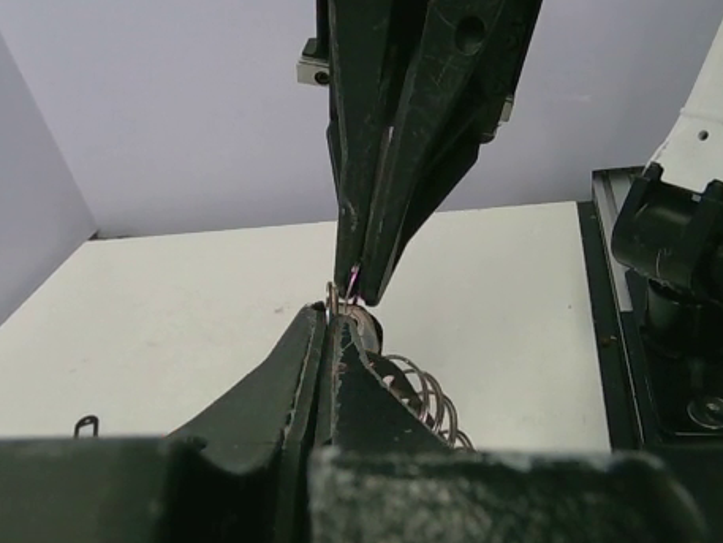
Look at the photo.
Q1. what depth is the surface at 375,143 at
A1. 175mm or so.

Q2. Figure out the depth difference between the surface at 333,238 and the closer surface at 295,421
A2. The surface at 333,238 is 694mm farther back.

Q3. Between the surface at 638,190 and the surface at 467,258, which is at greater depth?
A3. The surface at 467,258 is the farther one.

